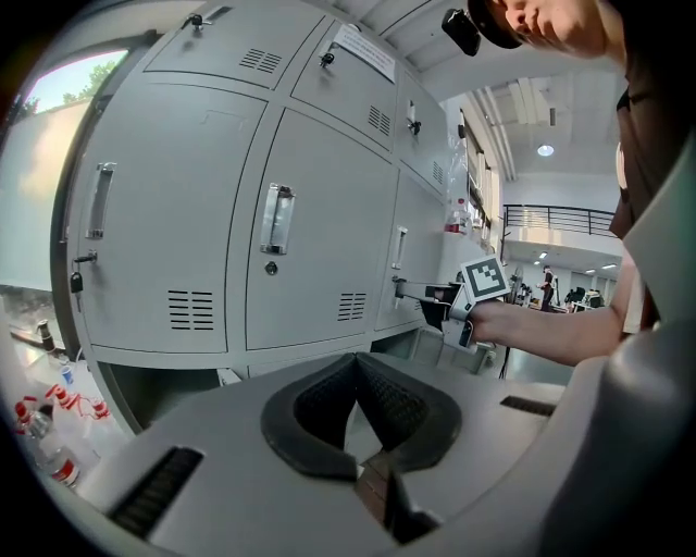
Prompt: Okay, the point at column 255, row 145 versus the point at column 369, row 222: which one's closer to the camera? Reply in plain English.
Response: The point at column 255, row 145 is closer to the camera.

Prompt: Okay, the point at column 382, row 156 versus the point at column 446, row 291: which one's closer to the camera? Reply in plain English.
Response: The point at column 446, row 291 is closer to the camera.

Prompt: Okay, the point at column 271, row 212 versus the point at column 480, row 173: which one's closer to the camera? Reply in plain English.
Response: The point at column 271, row 212 is closer to the camera.

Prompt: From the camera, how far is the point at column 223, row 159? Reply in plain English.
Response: The camera is 17.0cm from the point at column 223, row 159.

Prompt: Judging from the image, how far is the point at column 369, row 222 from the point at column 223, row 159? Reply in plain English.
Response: I get 28.5cm.

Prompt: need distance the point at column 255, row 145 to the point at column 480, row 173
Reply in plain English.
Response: I'd say 532.0cm.

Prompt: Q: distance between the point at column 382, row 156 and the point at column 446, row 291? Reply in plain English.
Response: Around 32.6cm, point to point.

